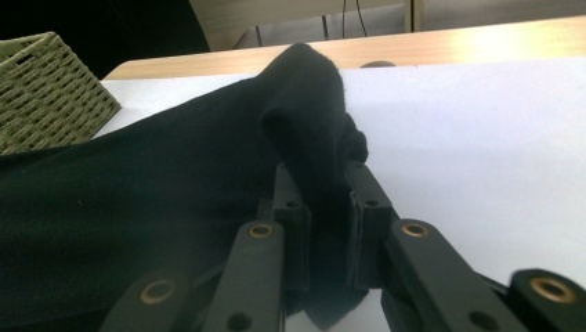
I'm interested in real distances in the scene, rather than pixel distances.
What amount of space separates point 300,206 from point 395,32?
166.5 centimetres

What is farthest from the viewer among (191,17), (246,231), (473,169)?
(191,17)

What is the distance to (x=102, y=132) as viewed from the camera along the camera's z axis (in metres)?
0.41

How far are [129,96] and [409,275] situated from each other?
50.5 cm

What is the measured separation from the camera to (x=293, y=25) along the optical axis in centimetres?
198.0

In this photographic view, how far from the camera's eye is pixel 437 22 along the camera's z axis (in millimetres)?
1503

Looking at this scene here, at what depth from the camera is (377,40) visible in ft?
1.29

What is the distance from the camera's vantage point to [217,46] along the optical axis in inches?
75.40

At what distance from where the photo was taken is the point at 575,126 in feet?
0.69

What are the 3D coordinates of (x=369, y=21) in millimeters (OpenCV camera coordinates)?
(423, -789, 1639)

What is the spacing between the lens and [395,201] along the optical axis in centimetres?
21.4

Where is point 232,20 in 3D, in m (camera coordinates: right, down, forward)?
(-0.319, -0.778, 1.601)

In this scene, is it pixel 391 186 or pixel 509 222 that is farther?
pixel 391 186

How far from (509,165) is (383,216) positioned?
184mm

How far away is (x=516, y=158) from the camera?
8.20 inches

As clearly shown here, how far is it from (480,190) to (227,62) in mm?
405

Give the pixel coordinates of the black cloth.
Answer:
[172, 187]

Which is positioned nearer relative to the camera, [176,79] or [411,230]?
[411,230]
